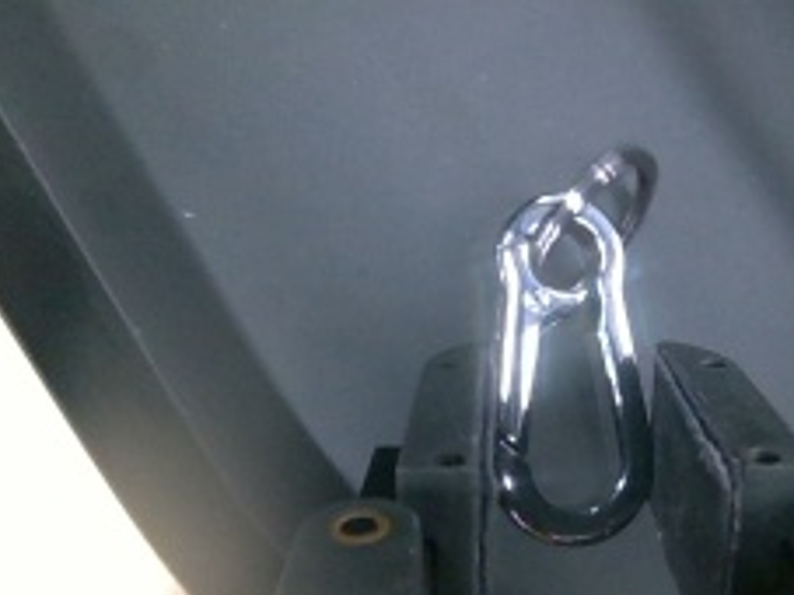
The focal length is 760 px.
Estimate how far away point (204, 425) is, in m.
0.134
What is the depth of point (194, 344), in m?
0.133
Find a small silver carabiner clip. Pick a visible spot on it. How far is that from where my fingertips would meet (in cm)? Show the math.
Where the fingertips would meet: pixel (566, 407), depth ≈ 11.2 cm
Small silver carabiner clip: pixel (617, 183), depth ≈ 13.2 cm
Forward = object depth − fingertip depth = 13.2 − 11.2 = 2.0 cm
Right of the fingertips ≈ 1.0 cm
Down from the fingertips ≈ -3.8 cm
Distance = √(forward² + right² + down²) = √(2.0² + 1.0² + (-3.8)²) = 4.4 cm
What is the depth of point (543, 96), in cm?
13.1
